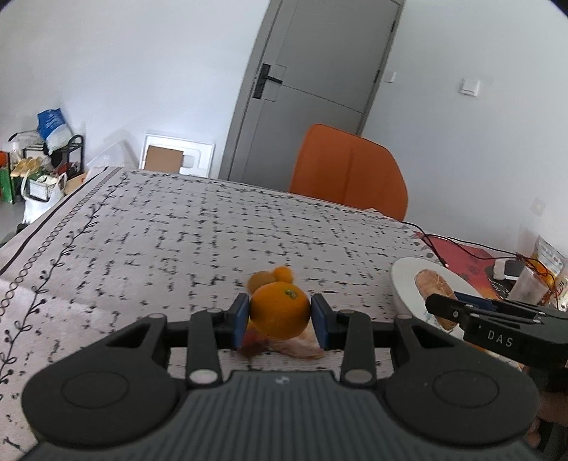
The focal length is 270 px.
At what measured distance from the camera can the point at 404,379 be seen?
5.4 centimetres

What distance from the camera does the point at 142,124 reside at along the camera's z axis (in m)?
1.400

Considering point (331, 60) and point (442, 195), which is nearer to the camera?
point (442, 195)

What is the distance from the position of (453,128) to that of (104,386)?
1.354 metres

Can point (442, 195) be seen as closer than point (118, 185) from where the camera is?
No

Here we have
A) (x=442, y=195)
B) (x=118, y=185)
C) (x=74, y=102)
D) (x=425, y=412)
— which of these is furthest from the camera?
(x=74, y=102)

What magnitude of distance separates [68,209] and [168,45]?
4.879ft

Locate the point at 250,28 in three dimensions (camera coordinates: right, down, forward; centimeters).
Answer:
(-19.5, -126.4, 122.3)

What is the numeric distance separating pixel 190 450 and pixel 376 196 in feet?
3.084

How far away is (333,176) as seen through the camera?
814mm

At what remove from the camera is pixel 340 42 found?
4.451ft

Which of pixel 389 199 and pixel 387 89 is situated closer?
pixel 389 199

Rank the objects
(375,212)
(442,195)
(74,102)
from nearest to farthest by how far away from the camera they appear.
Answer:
(375,212), (442,195), (74,102)

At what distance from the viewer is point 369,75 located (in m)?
1.511

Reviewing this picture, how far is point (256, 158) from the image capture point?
66.38 inches

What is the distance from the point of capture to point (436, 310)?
0.189m

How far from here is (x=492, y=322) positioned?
122mm

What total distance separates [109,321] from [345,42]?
74.34 inches

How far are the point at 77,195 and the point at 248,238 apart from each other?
0.275m

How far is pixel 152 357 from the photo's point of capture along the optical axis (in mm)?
65

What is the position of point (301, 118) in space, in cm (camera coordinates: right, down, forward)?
(12.4, -77.7, 160.5)

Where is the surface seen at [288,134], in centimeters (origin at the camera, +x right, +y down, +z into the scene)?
(4.3, -67.4, 164.5)

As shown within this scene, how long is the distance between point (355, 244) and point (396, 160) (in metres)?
1.165
